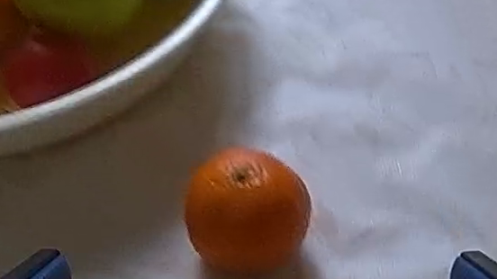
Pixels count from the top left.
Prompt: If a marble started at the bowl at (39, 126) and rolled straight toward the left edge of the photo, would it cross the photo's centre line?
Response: no

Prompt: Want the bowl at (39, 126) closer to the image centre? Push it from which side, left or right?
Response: left

